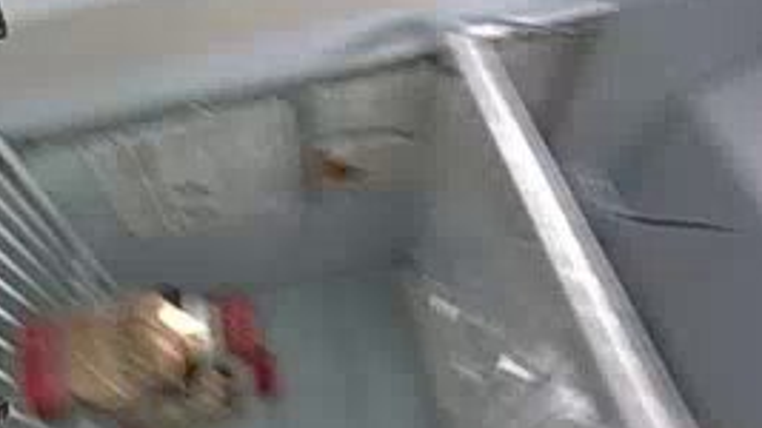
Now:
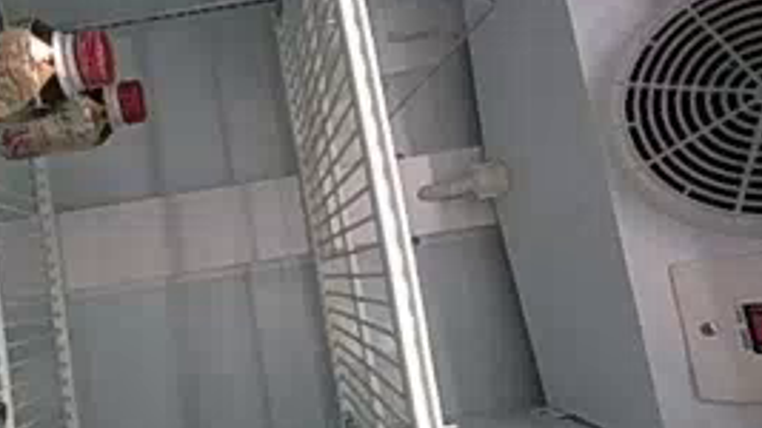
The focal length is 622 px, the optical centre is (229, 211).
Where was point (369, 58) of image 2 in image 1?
[617, 314]
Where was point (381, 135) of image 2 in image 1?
[665, 422]
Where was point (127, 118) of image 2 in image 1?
[260, 395]
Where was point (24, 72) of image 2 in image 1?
[158, 346]
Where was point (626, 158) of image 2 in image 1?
out of view
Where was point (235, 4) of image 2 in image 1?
[365, 263]
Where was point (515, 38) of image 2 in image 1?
[722, 284]
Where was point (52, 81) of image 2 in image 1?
[190, 355]
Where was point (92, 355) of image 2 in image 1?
out of view
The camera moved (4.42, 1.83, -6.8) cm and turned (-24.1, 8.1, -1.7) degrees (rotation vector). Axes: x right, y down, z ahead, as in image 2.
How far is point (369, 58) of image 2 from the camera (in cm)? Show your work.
In image 1: (617, 314)
Lens distortion: small
With the camera's turn undone = (617, 314) rotated by (24.1, -8.1, 1.7) degrees = (509, 59)
Shift in x = 509 − 369 = 140 px
Pixels from centre = 509 − 229 = 280 px
Depth = (focal length × move right − pixels from centre × move ahead) ÷ shift = (622 × 4.42 − 280 × (-6.8)) ÷ 140 = (2749.24 − (-1904)) ÷ 140 = 4653.24 ÷ 140 = 33.2 cm
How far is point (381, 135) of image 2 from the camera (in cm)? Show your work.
In image 1: (665, 422)
Lens distortion: small
With the camera's turn undone = (665, 422) rotated by (24.1, -8.1, 1.7) degrees = (525, 157)
Shift in x = 525 − 381 = 144 px
Pixels from centre = 525 − 229 = 296 px
Depth = (focal length × move right − pixels from centre × move ahead) ÷ shift = (622 × 4.42 − 296 × (-6.8)) ÷ 144 = (2749.24 − (-2012.8)) ÷ 144 = 4762.04 ÷ 144 = 33.1 cm
